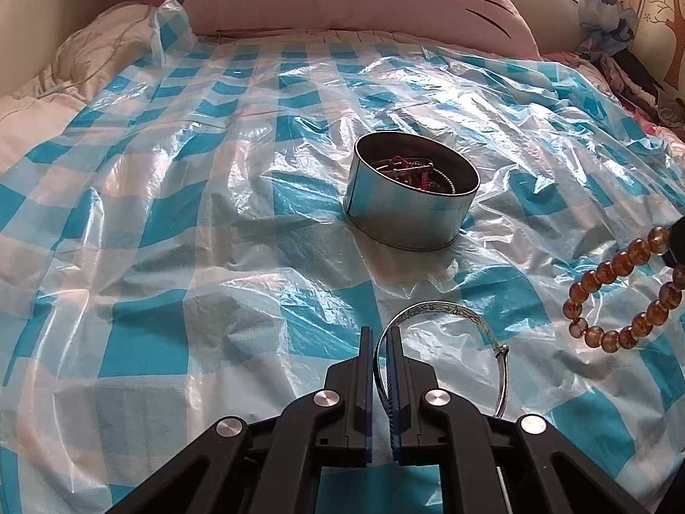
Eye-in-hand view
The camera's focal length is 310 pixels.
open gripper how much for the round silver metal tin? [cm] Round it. ~9 cm
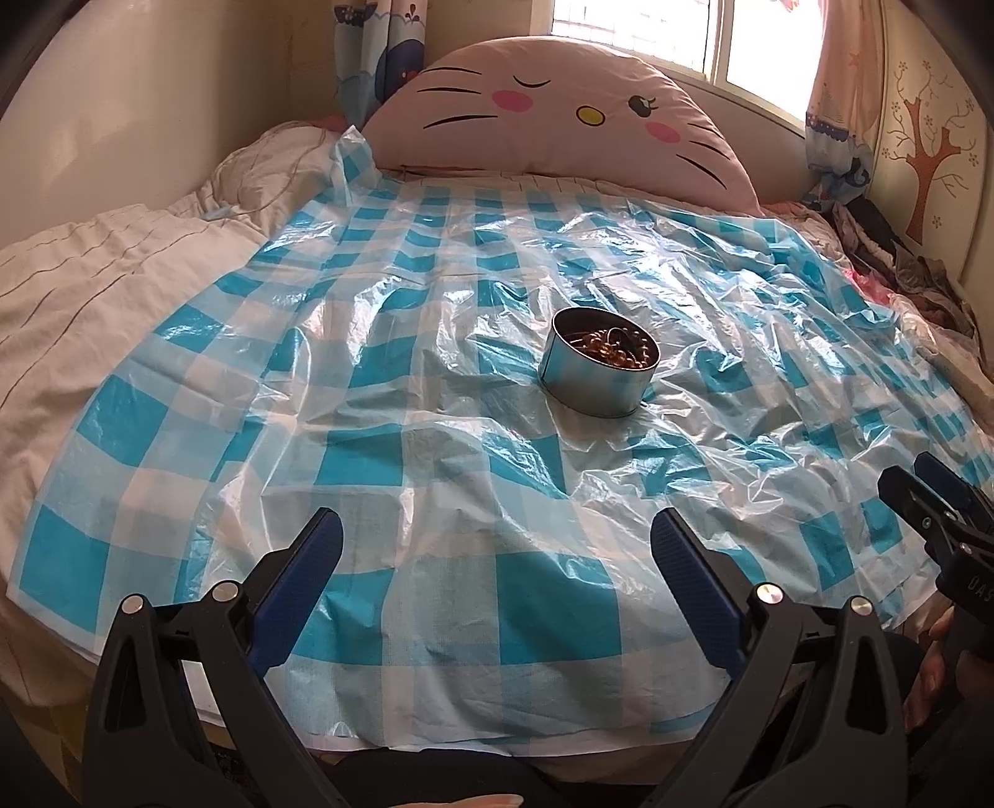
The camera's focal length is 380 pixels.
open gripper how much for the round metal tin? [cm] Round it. ~9 cm
